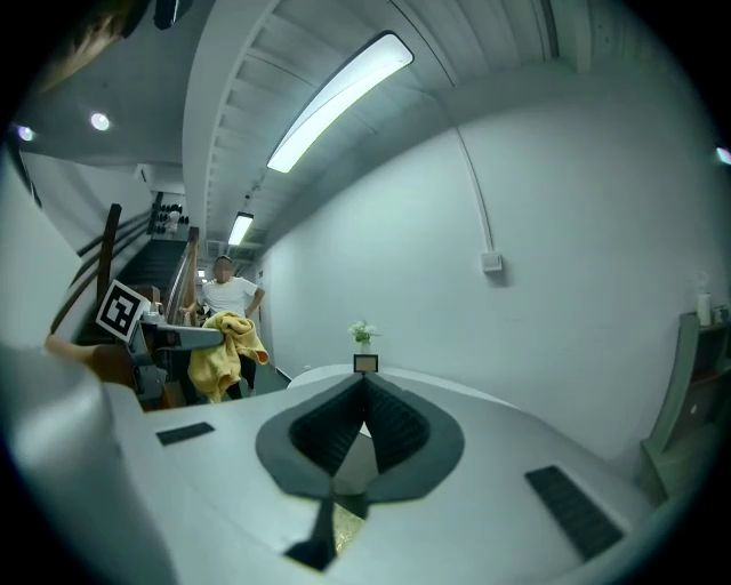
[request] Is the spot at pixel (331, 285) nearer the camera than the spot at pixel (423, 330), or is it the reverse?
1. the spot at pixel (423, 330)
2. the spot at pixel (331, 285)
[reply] 1.
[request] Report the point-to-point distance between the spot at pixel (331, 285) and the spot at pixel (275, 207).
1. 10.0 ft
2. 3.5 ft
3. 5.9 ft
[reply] 3.
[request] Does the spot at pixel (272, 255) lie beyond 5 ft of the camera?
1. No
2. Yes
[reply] 2.
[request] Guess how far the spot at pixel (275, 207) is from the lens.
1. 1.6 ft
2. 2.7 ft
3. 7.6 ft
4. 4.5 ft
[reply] 3.
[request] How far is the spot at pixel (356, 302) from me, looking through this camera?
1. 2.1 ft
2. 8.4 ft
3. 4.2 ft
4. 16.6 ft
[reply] 3.
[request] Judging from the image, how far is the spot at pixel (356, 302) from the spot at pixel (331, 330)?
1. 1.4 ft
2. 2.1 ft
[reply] 1.
